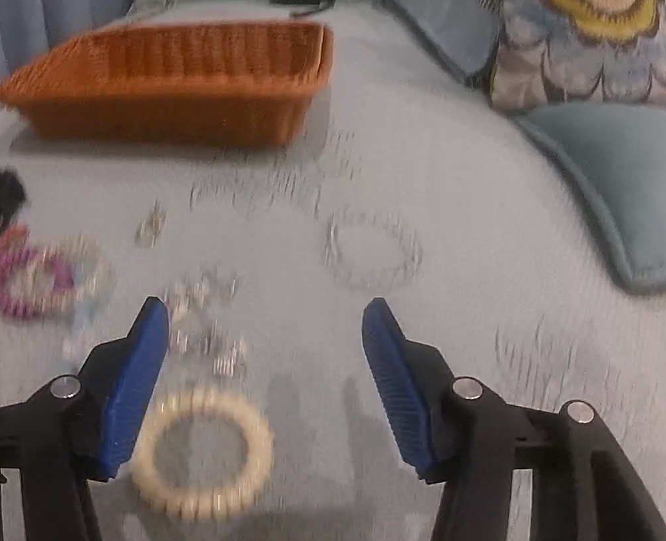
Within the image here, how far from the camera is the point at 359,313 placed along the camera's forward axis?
0.657ft

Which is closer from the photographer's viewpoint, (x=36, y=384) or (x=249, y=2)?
(x=36, y=384)

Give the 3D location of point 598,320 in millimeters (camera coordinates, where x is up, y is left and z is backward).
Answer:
(-38, -170, -221)

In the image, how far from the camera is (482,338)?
0.200 metres

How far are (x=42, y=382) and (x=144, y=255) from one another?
3.59 inches

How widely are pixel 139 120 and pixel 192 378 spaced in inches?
7.94

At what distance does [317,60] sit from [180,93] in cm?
10.3

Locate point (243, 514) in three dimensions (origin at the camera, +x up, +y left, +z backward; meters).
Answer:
(-0.091, 0.028, -0.130)

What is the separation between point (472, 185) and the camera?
0.301m

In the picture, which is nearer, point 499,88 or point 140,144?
point 140,144

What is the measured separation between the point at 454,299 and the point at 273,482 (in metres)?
0.131

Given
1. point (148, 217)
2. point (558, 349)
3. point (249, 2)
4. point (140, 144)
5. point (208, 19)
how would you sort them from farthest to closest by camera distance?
1. point (249, 2)
2. point (208, 19)
3. point (140, 144)
4. point (148, 217)
5. point (558, 349)

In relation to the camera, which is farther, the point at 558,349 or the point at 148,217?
the point at 148,217

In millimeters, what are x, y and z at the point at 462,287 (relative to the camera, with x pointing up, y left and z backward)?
(-11, -73, -222)

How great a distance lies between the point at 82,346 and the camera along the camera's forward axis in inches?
6.51

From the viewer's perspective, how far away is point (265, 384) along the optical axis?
168 millimetres

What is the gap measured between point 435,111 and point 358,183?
0.601 ft

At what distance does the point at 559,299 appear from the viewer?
0.228m

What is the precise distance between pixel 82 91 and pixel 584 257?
38.3 cm

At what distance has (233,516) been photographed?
0.129 m

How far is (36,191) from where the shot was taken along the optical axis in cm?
24.0

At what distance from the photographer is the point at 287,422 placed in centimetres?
15.7

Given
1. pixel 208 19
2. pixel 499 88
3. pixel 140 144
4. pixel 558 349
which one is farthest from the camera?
pixel 208 19
